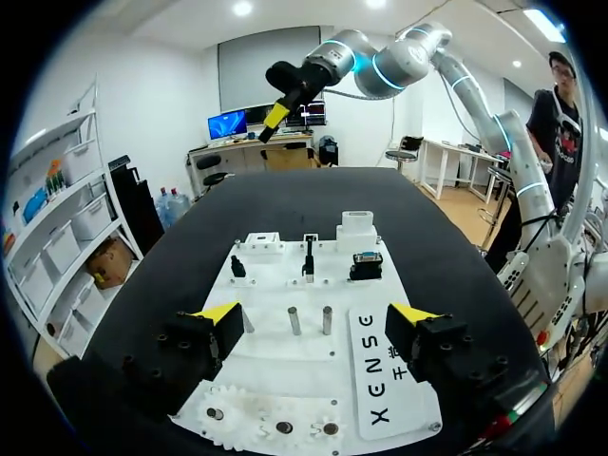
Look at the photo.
Out of point (322, 117) and point (419, 233), which one is the farther away?
[A] point (322, 117) [B] point (419, 233)
A
Measure how far point (419, 233) and point (245, 308) are from each other.
[A] 32 centimetres [B] 9 centimetres [C] 60 centimetres [D] 17 centimetres
A
I'm wondering how far point (226, 132) is from point (436, 119).
[A] 294 centimetres [B] 67 centimetres [C] 140 centimetres
A
Which one is farther, camera-wise: point (245, 308) or point (290, 72)?
[A] point (290, 72) [B] point (245, 308)
A
How much extra depth does point (226, 132) have over point (179, 153)?
[A] 52 centimetres [B] 99 centimetres
A
